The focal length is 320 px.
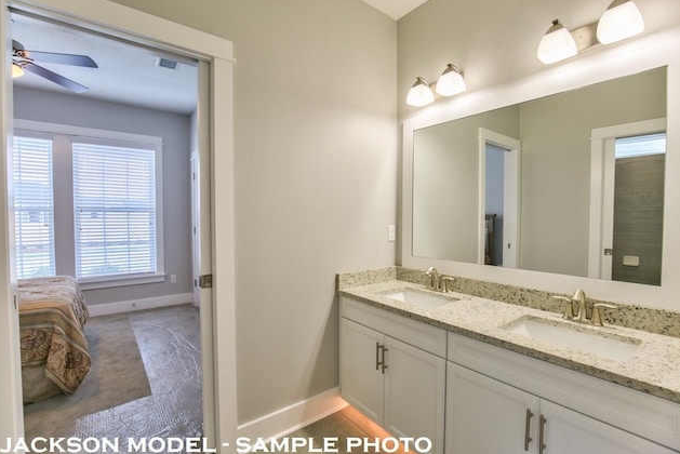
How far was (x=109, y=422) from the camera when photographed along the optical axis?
2.05m

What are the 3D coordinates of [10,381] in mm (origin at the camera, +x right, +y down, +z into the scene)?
(-1243, 581, 1213)

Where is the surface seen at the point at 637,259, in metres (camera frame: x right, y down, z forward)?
(1.28, 0.14, 1.37)

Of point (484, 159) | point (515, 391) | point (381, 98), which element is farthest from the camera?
point (381, 98)

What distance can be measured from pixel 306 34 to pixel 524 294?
1.92 metres

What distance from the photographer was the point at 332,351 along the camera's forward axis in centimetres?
213

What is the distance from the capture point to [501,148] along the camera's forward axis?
72.6 inches

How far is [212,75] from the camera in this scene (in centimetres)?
161

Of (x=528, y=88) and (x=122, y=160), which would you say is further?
(x=122, y=160)

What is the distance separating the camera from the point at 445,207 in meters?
2.18

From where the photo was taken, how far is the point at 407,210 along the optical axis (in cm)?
236

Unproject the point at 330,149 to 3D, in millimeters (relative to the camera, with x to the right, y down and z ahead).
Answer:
(-61, -492, 2042)

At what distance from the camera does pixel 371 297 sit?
6.15ft

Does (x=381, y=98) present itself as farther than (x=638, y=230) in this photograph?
Yes

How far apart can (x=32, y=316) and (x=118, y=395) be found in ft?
2.68

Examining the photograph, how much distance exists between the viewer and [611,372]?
0.98 meters

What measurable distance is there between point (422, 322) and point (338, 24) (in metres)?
1.87

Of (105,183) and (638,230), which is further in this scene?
(105,183)

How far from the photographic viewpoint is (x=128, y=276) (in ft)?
14.3

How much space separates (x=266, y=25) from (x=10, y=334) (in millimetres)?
1816

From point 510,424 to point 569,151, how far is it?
1.27 m

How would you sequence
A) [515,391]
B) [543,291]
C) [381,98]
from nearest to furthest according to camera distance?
[515,391]
[543,291]
[381,98]

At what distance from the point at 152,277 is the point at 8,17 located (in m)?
3.89
